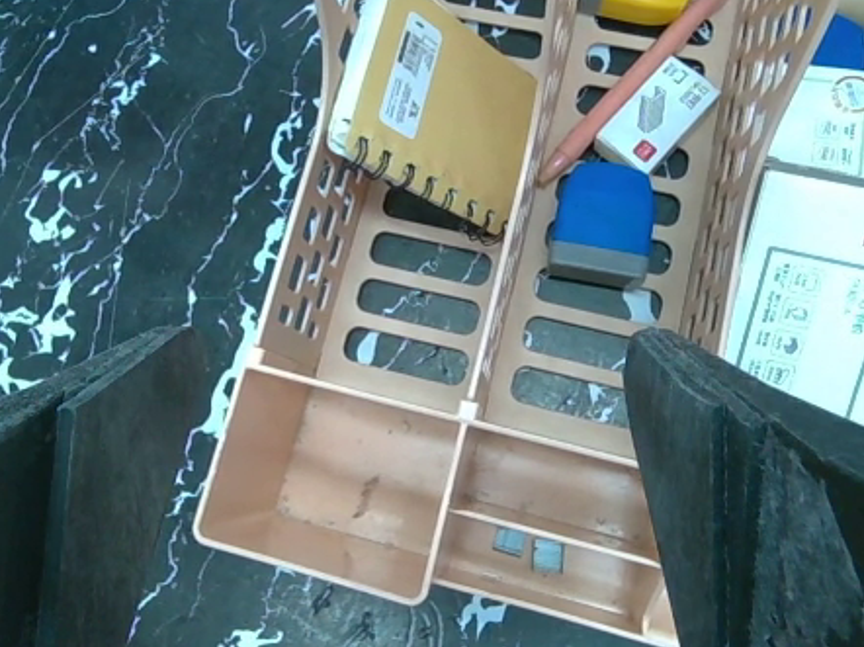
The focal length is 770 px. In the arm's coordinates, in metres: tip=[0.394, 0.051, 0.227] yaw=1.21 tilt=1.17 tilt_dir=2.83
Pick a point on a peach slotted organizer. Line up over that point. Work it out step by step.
Peach slotted organizer: at (427, 432)
Where the gripper would land: (456, 403)
Gap right in the picture ≈ -0.020 m
Gap up in the picture ≈ -0.004 m
Picture right, in the arm's axes = (cos(yaw), sin(yaw)) = (cos(1.21), sin(1.21)) = (0.353, 0.936)
Picture up, in the arm's axes = (-sin(yaw), cos(yaw)) = (-0.936, 0.353)
Move = gap right · picture right + gap up · picture up = -0.020 · (0.353, 0.936) + (-0.004) · (-0.936, 0.353) = (-0.003, -0.020) m
Target = tip + move = (0.394, 0.051) + (-0.003, -0.020) = (0.391, 0.031) m
Distance to move = √((-0.003)² + (-0.020)²) = 0.02022 m
Lined up before moving (within 0.02 m)? 0.02022 ≥ 0.02, so no
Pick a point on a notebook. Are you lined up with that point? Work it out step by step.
Notebook: at (434, 110)
Where the gripper would land: (456, 403)
Gap right in the picture ≈ -0.009 m
Gap up in the picture ≈ 0.124 m
Picture right, in the arm's axes = (cos(yaw), sin(yaw)) = (cos(1.21), sin(1.21)) = (0.353, 0.936)
Picture up, in the arm's axes = (-sin(yaw), cos(yaw)) = (-0.936, 0.353)
Move = gap right · picture right + gap up · picture up = -0.009 · (0.353, 0.936) + 0.124 · (-0.936, 0.353) = (-0.119, 0.035) m
Target = tip + move = (0.394, 0.051) + (-0.119, 0.035) = (0.275, 0.086) m
Distance to move = √((-0.119)² + 0.035²) = 0.124 m
Lined up (within 0.02 m)? 0.124 ≥ 0.02, so no
